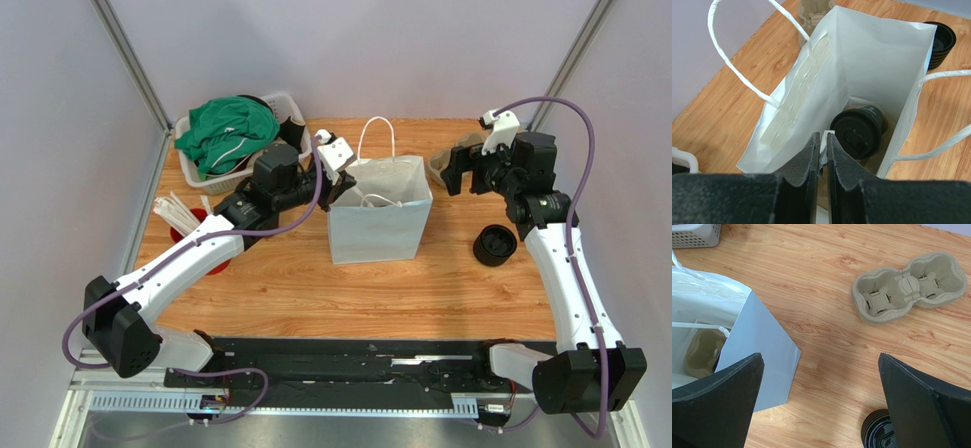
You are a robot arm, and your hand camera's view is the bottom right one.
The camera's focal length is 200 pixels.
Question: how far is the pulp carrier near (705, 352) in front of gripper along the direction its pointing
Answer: About 15.3 centimetres along the axis.

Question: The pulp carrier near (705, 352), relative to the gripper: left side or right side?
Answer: For the pulp carrier near (705, 352), it's left.

